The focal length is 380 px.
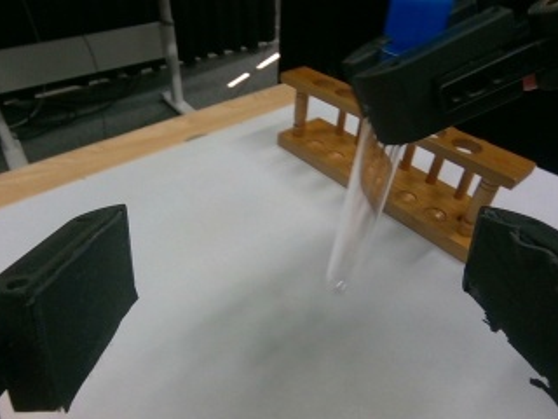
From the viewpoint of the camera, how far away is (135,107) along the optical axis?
1867mm

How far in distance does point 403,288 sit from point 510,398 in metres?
0.09

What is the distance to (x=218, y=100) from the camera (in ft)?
6.52

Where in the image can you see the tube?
(358, 210)

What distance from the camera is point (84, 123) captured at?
1729 millimetres

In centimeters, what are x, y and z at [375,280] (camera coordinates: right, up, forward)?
(7.5, -5.5, 30.0)

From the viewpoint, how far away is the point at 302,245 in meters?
0.33

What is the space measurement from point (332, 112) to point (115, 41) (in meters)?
1.42

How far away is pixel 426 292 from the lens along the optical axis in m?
0.29

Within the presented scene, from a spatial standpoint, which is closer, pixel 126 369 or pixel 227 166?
pixel 126 369

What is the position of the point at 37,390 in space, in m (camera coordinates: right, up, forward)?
(-0.042, -0.032, 0.064)

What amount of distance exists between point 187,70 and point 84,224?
240.5 cm

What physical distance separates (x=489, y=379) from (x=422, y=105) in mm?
215

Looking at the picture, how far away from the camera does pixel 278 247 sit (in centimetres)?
32.2

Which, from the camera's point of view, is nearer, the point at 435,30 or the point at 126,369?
the point at 435,30

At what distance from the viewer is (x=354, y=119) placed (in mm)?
502

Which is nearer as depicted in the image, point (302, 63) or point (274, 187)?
point (274, 187)

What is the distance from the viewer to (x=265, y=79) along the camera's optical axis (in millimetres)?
2218
